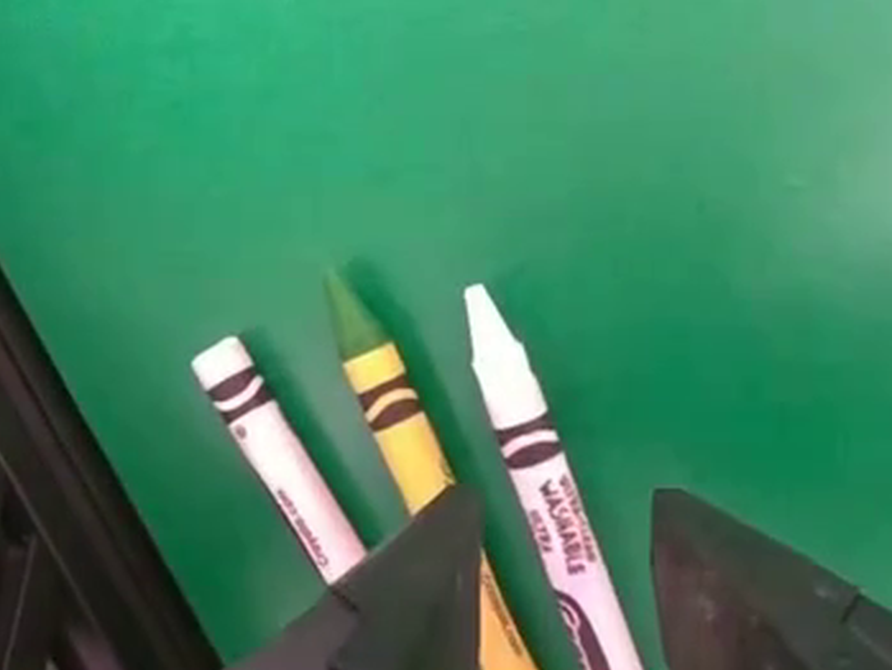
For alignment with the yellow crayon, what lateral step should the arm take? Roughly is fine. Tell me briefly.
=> Around 0.03 m left.
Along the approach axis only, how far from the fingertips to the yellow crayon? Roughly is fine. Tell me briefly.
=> Around 0.02 m forward.
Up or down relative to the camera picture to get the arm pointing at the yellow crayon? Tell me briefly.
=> It has to go up to point at the yellow crayon.
